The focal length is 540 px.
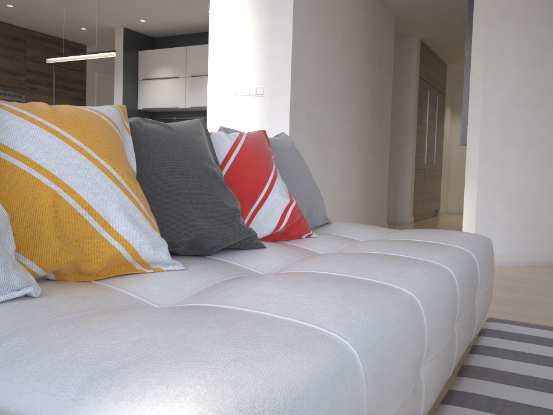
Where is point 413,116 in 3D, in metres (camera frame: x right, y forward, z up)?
(1.83, 7.10, 1.21)

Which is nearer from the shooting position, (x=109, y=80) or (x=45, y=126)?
(x=45, y=126)

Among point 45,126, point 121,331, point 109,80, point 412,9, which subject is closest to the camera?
point 121,331

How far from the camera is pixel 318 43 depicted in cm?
432

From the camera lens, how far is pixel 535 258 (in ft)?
13.5

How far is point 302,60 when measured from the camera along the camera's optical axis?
409 centimetres

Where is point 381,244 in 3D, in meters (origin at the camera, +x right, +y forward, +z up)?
(0.35, 1.81, -0.13)

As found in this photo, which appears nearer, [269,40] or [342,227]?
[342,227]

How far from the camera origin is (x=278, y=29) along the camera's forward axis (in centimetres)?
397

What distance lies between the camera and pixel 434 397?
136 cm

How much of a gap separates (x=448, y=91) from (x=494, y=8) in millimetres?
5296

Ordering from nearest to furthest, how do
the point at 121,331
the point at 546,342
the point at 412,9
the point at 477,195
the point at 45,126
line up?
the point at 121,331
the point at 45,126
the point at 546,342
the point at 477,195
the point at 412,9

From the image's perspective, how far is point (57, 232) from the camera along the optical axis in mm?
1063

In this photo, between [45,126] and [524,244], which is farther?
[524,244]

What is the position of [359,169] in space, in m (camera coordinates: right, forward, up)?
(0.83, 5.35, 0.38)

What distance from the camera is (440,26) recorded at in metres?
6.52

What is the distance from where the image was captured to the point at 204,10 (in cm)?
621

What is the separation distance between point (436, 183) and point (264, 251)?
7.41 meters

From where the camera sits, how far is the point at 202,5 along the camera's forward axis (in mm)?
6004

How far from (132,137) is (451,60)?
26.2 feet

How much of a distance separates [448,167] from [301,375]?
29.9 feet

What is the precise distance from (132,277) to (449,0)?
212 inches

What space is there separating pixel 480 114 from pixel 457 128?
19.1 feet
